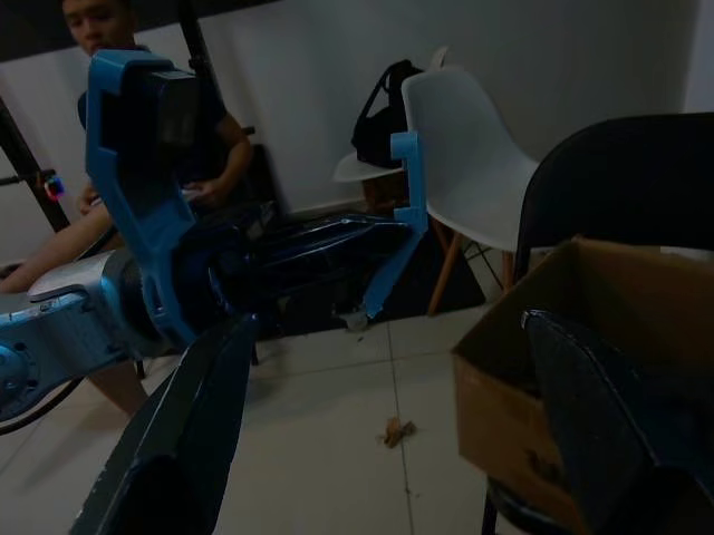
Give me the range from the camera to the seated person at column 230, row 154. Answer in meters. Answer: Roughly 1.46m from the viewpoint.
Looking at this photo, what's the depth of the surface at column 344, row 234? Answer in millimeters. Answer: The camera is 189mm from the surface at column 344, row 234.
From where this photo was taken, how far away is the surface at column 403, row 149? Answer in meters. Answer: Roughly 0.20m from the viewpoint.
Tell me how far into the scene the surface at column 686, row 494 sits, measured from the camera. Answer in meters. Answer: I'd estimate 0.06m.
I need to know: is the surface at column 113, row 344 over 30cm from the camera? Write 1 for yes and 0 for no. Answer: 0
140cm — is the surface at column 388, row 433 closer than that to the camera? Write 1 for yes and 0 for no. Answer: 1
